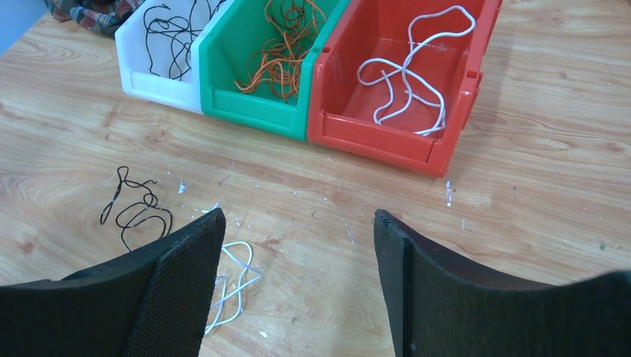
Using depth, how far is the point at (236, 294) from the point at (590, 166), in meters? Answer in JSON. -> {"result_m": 0.303}
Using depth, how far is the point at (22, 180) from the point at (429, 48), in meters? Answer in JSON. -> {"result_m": 0.495}
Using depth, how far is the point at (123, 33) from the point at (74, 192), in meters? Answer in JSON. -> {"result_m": 0.184}
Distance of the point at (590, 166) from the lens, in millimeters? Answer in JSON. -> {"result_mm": 253}
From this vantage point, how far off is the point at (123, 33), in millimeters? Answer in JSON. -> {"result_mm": 344}
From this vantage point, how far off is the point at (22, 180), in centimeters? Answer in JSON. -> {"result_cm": 37.9}
